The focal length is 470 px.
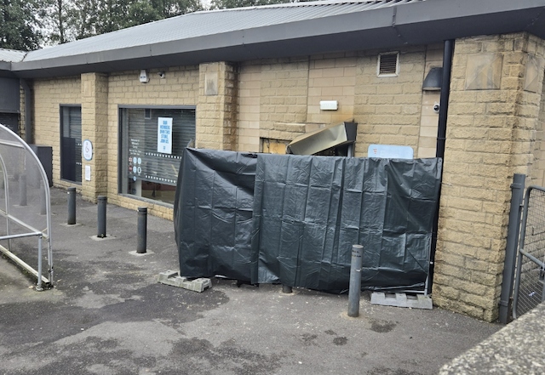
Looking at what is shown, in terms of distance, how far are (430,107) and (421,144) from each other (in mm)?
552

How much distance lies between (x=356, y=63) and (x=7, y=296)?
6048 mm

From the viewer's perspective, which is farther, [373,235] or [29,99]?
[29,99]

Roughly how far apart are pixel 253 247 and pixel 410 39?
3.60 metres

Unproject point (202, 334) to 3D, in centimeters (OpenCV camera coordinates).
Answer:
(-76, 160, 512)

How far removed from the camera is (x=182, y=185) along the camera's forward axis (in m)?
6.74

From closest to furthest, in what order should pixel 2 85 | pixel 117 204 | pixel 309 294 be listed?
pixel 309 294 → pixel 117 204 → pixel 2 85

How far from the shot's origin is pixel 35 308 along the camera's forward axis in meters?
5.72

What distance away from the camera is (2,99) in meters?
15.2

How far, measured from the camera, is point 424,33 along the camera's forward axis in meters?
6.16

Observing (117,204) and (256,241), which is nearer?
(256,241)

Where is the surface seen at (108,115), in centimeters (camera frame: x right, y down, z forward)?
(-444, -196, 1276)

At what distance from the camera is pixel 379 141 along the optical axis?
7.36 metres

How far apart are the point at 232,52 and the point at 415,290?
535 cm

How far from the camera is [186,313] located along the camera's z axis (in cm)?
568

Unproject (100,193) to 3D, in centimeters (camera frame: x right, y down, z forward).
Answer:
(-470, 16, 1285)

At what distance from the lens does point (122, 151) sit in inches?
493

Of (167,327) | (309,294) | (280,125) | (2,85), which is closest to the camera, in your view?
(167,327)

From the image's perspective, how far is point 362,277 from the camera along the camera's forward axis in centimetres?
616

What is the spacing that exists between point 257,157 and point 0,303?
12.2ft

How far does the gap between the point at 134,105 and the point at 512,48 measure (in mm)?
8950

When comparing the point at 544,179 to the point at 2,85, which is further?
the point at 2,85

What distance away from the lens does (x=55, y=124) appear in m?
14.8
